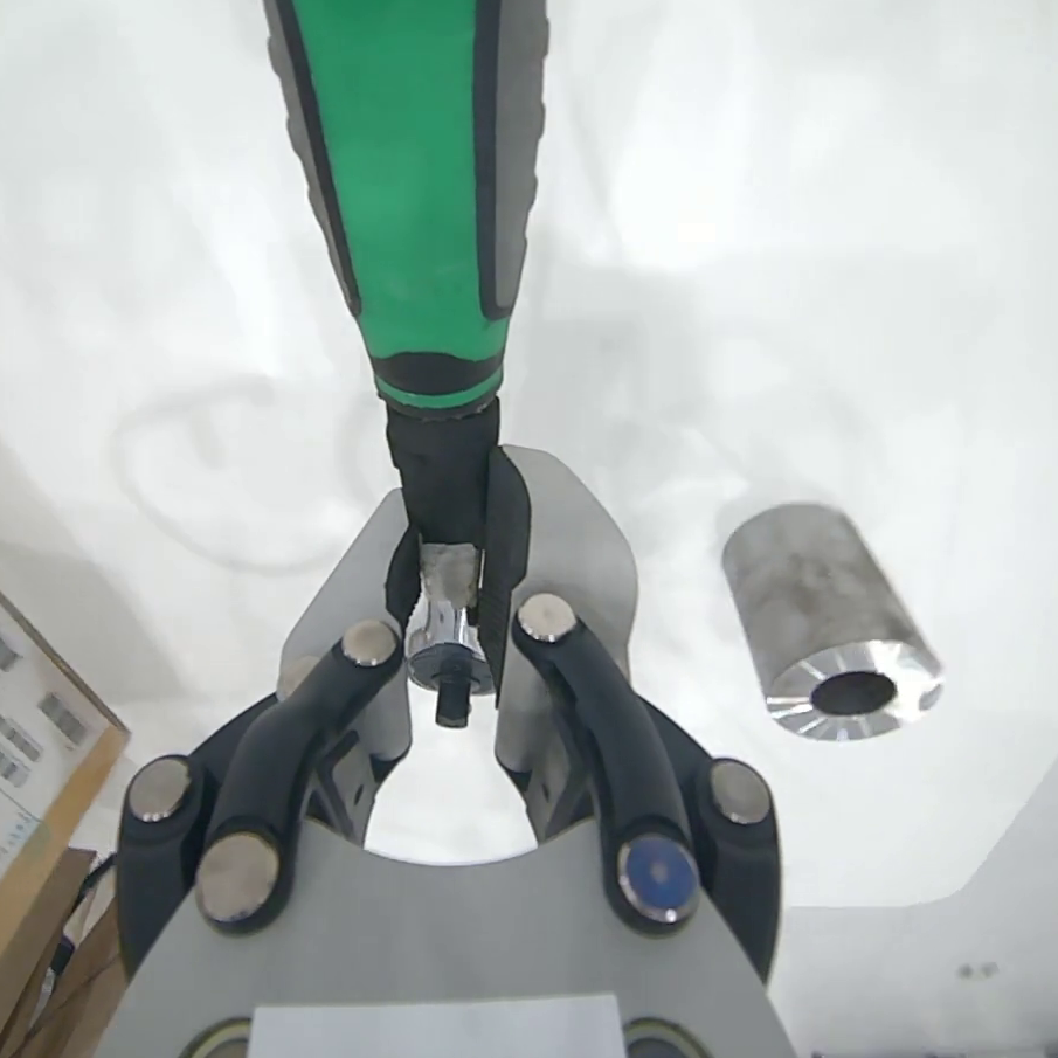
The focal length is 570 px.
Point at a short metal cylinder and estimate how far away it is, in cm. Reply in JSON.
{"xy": [842, 661], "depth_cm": 12.3}
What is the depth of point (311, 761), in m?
0.067
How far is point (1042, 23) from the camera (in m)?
0.092
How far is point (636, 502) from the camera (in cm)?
16.7
